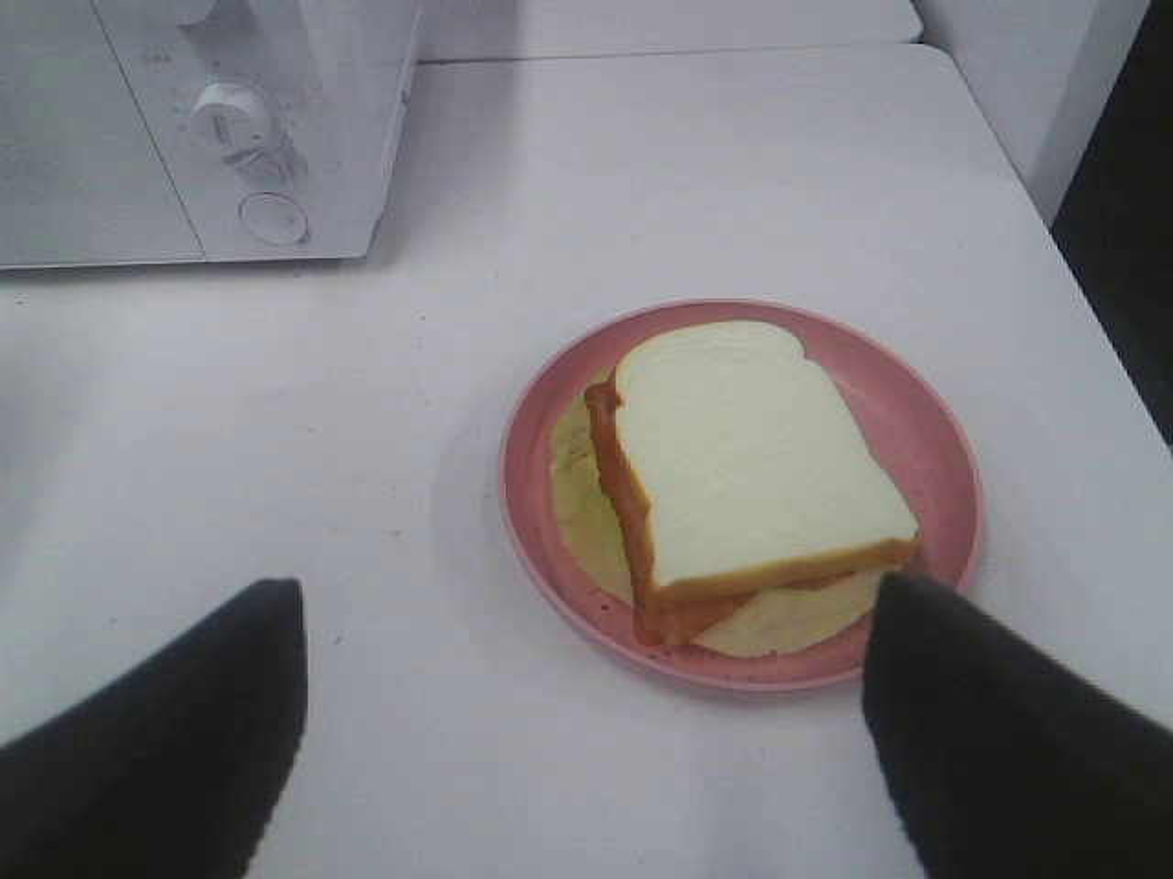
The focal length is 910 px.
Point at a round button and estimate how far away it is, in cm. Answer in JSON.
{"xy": [275, 218], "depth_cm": 50.3}
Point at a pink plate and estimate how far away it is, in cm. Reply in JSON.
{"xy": [913, 434], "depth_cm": 43.2}
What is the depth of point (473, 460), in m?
0.448
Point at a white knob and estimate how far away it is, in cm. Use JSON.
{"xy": [233, 119], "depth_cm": 43.9}
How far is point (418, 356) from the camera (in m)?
0.496
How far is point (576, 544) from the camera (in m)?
0.394
